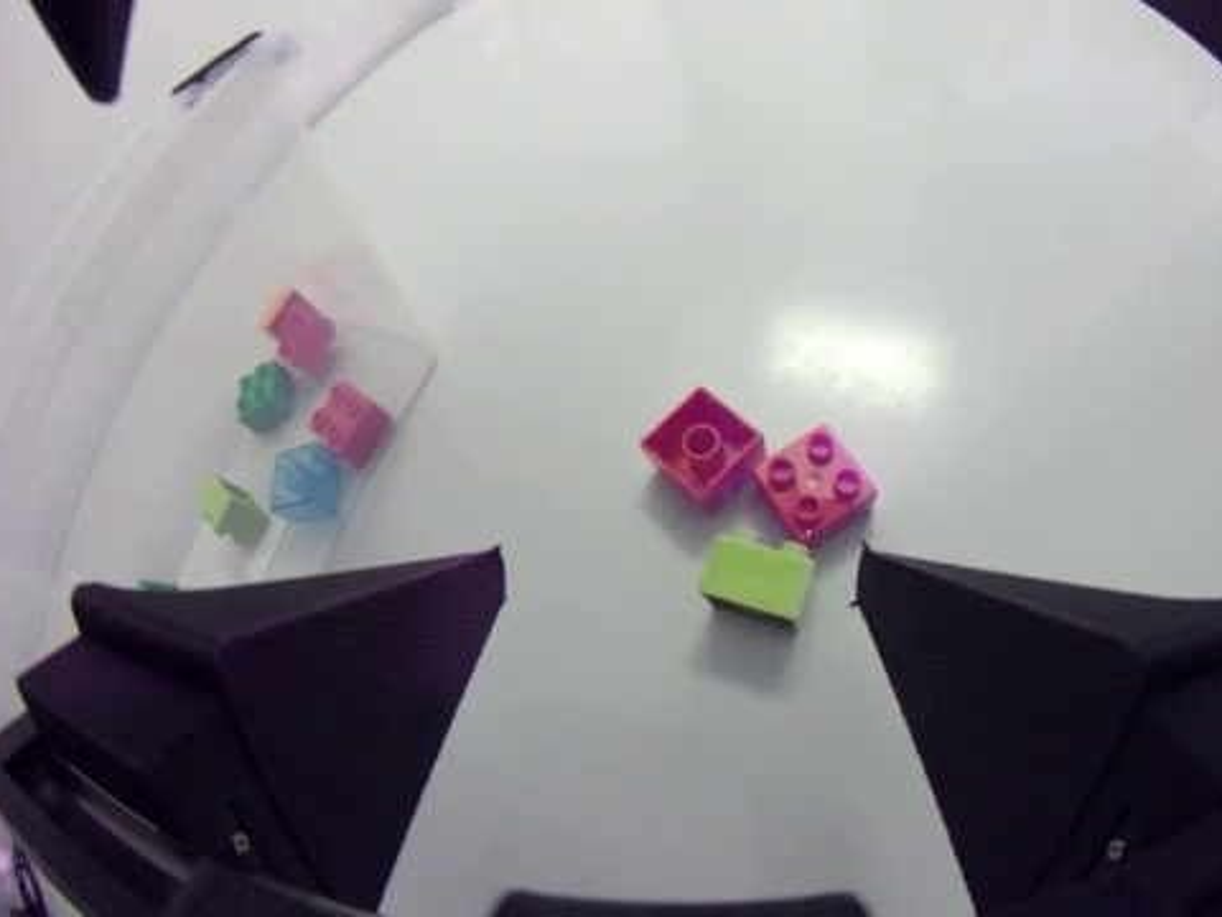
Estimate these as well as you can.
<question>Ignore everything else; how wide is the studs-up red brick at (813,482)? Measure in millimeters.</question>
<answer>About 32 mm.</answer>
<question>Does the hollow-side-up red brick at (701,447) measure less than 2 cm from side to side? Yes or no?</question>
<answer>No.</answer>
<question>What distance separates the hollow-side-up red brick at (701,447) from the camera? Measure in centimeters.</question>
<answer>About 20.9 cm.</answer>
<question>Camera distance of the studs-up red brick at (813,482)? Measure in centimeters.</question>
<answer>About 19.0 cm.</answer>
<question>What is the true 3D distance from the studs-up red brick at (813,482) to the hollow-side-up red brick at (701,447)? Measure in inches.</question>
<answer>About 1.7 in.</answer>
